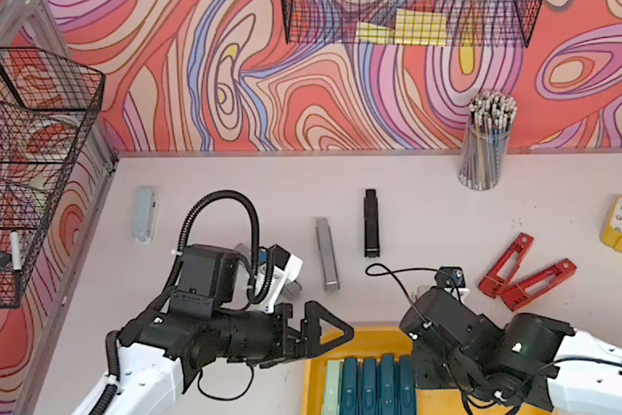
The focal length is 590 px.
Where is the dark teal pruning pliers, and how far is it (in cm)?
(348, 371), 89.9 cm
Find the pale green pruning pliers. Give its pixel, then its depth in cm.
(331, 372), 89.9 cm
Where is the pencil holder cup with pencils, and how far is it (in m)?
(492, 114), 1.038 m
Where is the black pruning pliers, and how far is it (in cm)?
(372, 251), 104.5 cm
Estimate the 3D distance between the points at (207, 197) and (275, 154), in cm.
61.8
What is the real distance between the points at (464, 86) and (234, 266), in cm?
67.0
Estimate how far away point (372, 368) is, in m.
0.898
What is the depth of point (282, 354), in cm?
68.0
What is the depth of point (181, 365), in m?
0.566
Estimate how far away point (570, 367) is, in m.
0.530
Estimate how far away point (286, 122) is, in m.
1.212
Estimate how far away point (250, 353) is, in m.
0.694
